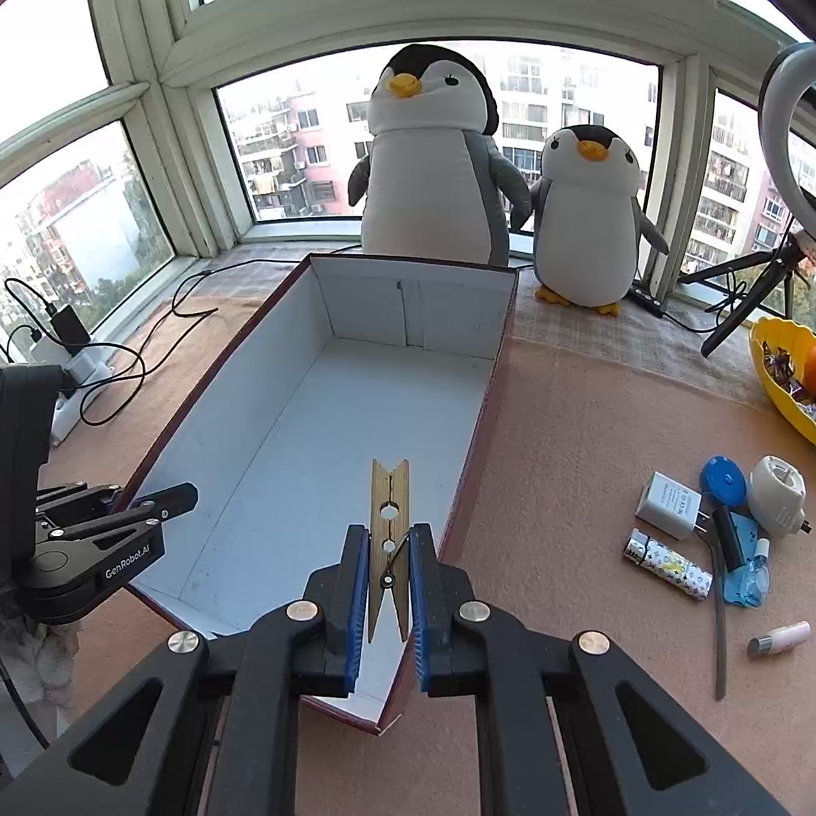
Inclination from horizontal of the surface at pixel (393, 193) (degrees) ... 77
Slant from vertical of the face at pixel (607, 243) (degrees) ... 8
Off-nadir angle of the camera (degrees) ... 40
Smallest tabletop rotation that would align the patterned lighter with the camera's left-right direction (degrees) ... 37
